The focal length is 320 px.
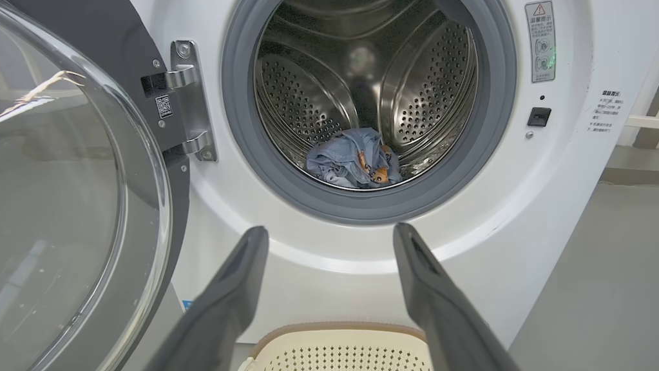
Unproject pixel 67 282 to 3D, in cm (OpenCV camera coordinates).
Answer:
(-21.1, 7.8, 25.4)

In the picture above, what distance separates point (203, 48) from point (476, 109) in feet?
1.01

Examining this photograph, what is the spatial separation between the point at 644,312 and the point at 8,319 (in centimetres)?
98.8

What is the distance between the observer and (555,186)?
359mm

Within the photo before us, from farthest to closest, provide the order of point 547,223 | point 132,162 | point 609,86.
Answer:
point 547,223
point 609,86
point 132,162

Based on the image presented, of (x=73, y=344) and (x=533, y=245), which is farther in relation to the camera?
(x=533, y=245)

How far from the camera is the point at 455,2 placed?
11.59 inches

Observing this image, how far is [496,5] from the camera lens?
11.16 inches

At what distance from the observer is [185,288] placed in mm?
487

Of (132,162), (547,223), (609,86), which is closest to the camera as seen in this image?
(132,162)

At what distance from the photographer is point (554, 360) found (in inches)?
21.31

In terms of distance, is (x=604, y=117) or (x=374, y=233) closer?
(x=604, y=117)

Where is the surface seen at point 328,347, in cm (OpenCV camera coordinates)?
(-0.1, 24.3, 47.7)

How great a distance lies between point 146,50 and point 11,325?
9.15 inches

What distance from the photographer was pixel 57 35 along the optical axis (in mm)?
197

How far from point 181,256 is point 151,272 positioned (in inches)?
8.99

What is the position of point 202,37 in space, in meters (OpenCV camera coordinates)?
(-0.129, -0.150, 0.317)

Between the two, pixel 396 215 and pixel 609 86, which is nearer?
pixel 609 86

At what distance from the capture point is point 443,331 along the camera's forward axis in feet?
0.22

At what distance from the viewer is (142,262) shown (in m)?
0.26

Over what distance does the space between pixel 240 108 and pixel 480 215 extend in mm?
325

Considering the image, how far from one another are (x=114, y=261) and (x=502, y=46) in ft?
1.35

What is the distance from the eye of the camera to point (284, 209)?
1.388 feet
